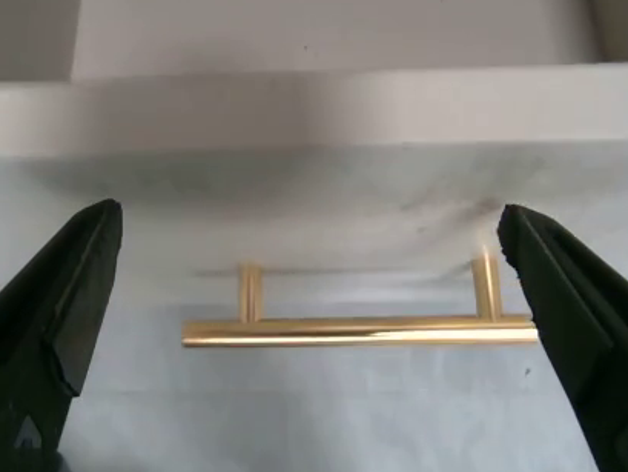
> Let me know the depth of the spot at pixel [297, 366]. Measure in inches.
25.5 inches.
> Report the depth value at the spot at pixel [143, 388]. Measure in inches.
25.9 inches.
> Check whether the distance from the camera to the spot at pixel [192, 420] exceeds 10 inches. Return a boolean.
True
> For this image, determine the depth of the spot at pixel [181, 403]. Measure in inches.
25.7 inches.
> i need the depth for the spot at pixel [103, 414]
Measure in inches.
25.6 inches.
